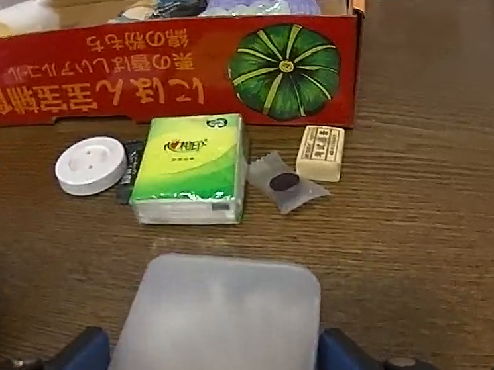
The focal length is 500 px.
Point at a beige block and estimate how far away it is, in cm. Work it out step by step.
Position in the image: (321, 153)
Edge pixels: (297, 151), (343, 156)
Size in pixels = √((343 - 297)² + (156 - 151)²) = 46 px
Actual size ≈ 2.3 cm
Distance = focal length × actual size / size in pixels = 500 × 2.3 / 46 = 25.0 cm
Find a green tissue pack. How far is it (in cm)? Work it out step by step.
Position in the image: (191, 168)
Edge pixels: (138, 169), (247, 169)
Size in pixels = 247 - 138 = 109 px
Actual size ≈ 5.4 cm
Distance = focal length × actual size / size in pixels = 500 × 5.4 / 109 = 24.8 cm
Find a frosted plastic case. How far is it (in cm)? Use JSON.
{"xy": [214, 360], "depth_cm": 13.2}
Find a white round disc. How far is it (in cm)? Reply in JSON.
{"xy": [89, 166], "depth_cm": 26.5}
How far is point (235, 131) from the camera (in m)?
0.253
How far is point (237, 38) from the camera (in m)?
0.242
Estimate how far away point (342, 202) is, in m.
0.236
